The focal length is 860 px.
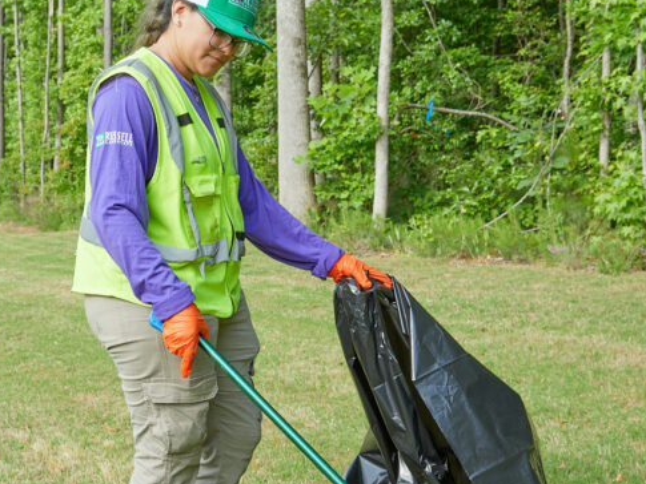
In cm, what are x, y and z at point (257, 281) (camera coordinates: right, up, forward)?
(-82, -49, 1057)

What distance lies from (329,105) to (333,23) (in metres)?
1.76

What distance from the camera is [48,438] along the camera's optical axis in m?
4.76

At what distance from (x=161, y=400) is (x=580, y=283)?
24.4 ft

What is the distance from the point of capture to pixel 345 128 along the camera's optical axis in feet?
40.7

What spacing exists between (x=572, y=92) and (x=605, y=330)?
493 centimetres

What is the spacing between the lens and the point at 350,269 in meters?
3.05

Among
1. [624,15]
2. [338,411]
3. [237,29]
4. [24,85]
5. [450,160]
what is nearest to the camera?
[237,29]

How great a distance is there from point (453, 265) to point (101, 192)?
8.98m

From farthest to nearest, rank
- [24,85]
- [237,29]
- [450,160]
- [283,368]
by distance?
[24,85]
[450,160]
[283,368]
[237,29]

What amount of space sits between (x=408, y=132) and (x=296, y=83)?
6.48 ft

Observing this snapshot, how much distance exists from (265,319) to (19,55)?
72.9ft

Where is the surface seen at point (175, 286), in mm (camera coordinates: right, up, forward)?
(-400, -121, 2283)

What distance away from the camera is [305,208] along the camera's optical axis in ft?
41.0

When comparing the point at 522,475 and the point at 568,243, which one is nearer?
the point at 522,475

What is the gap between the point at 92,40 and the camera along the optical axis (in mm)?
22646

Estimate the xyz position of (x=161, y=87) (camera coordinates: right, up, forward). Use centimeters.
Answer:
(-47, 45, 246)

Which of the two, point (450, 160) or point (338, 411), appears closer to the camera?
point (338, 411)

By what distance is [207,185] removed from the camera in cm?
249

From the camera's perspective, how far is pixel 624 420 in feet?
16.2

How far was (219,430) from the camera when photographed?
2.75 m

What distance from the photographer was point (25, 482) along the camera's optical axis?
159 inches

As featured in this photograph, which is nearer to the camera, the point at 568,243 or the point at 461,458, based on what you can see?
the point at 461,458
